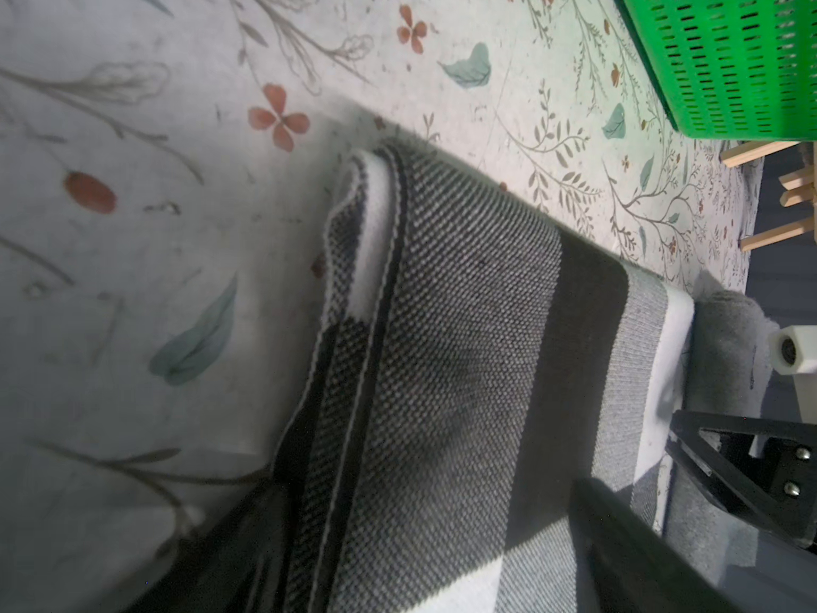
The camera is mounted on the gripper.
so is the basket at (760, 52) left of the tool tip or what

No

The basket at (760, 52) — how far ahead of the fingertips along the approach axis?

Approximately 157 mm.

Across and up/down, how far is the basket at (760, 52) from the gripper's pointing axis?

175 mm to the right and 109 mm up.

